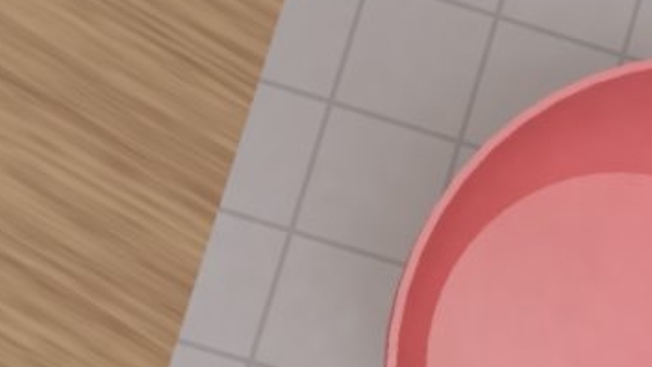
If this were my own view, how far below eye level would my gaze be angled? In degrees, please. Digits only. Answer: 81
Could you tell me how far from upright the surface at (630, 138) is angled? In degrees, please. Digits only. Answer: 18
